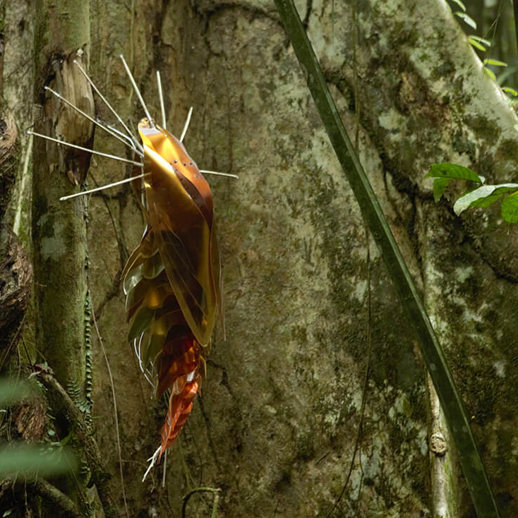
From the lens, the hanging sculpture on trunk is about 7 feet away.
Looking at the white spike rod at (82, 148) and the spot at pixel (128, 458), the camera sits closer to the white spike rod at (82, 148).
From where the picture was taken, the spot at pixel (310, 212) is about 8 feet away.
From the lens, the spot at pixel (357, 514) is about 8 feet away.
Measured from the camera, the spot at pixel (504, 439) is 7 feet away.
